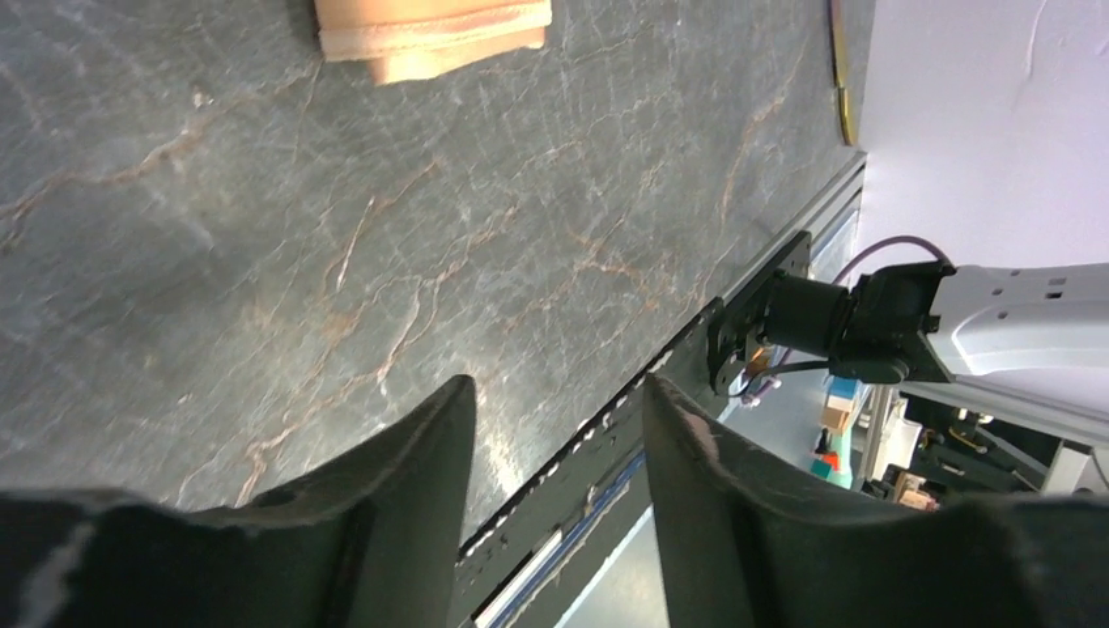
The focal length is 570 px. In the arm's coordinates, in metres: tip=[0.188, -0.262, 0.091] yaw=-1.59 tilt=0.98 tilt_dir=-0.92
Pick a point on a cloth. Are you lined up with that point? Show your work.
Cloth: pixel (417, 38)
Where the gripper would land if lowered vertically: (375, 318)
Error right in the picture: about 0.003 m
Error up in the picture: about 0.088 m
Picture right, in the arm's axes = (cos(yaw), sin(yaw)) = (cos(-1.59), sin(-1.59)) = (-0.019, -1.000)
Picture up, in the arm's axes = (-sin(yaw), cos(yaw)) = (1.000, -0.019)
Move = error right * picture right + error up * picture up = 0.003 * (-0.019, -1.000) + 0.088 * (1.000, -0.019) = (0.088, -0.005) m
Target = tip + move = (0.188, -0.262) + (0.088, -0.005) = (0.276, -0.267) m
Distance to move = sqrt(0.088^2 + (-0.005)^2) = 0.088 m
Lined up (within 0.02 m)? 0.088 >= 0.02, so no
